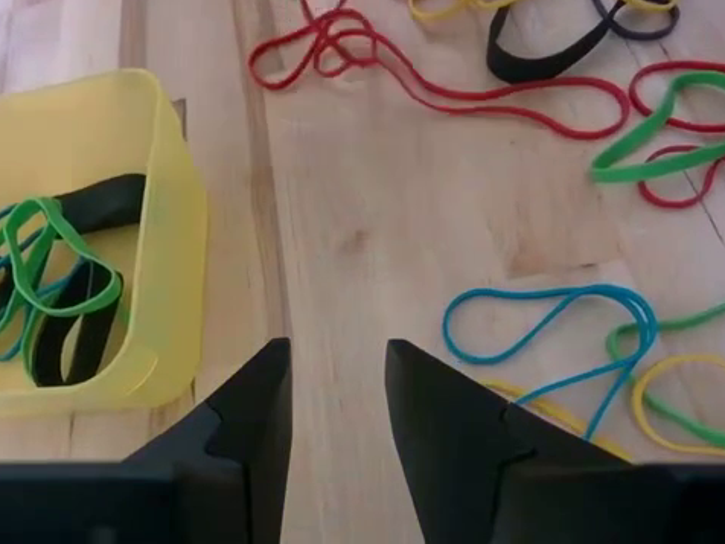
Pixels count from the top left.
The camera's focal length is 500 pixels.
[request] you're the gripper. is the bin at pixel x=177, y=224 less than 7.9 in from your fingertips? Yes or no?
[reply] Yes.
